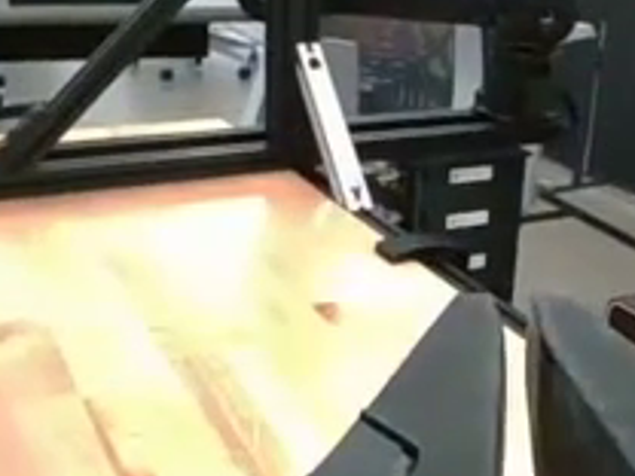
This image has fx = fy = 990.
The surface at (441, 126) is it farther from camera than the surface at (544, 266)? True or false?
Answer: False.
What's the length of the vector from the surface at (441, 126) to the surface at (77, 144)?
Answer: Approx. 32.9 centimetres.
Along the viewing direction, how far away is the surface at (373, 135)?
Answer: Approx. 89.6 centimetres.
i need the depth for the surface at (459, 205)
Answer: Approx. 93.8 centimetres.
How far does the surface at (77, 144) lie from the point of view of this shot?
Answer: Approx. 84.2 centimetres.
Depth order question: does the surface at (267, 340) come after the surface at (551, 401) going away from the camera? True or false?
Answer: True.
